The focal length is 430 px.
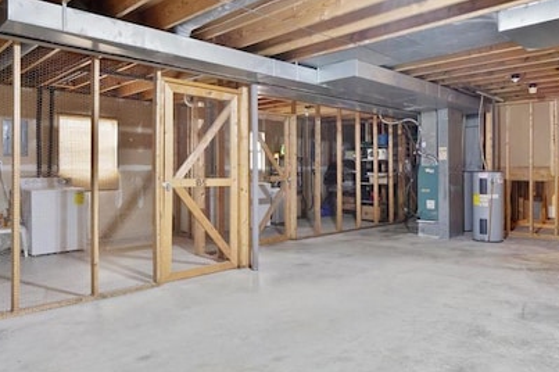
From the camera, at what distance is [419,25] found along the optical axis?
132 inches

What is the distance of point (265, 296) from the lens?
3.86 metres

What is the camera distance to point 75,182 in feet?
20.7

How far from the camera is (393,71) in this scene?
4897 mm

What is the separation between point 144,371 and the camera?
2.54 metres

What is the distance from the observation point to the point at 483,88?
6.11 m

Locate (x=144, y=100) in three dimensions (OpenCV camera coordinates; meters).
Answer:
(-2.13, -1.39, 7.28)

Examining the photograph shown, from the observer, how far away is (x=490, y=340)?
8.78 ft

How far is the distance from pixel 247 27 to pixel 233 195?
1.87 meters

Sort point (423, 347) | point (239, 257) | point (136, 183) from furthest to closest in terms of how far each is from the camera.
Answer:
1. point (136, 183)
2. point (239, 257)
3. point (423, 347)

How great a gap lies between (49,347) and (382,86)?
12.8 ft

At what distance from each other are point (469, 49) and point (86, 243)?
5.33 meters

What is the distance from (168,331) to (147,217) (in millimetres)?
4367

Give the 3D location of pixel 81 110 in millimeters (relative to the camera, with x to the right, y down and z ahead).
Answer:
(-2734, -1077, 6447)

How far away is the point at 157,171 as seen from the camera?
4357mm

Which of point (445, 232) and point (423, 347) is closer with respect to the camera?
point (423, 347)

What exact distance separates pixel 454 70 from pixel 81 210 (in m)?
5.10

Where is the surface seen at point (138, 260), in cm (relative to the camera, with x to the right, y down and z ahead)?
(-163, 86, 546)

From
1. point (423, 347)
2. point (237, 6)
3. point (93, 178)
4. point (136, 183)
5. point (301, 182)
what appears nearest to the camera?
point (423, 347)

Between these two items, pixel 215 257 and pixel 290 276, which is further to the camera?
pixel 215 257

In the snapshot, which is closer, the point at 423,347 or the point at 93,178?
the point at 423,347

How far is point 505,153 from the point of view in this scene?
682 cm

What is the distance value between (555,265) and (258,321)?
3.50 m
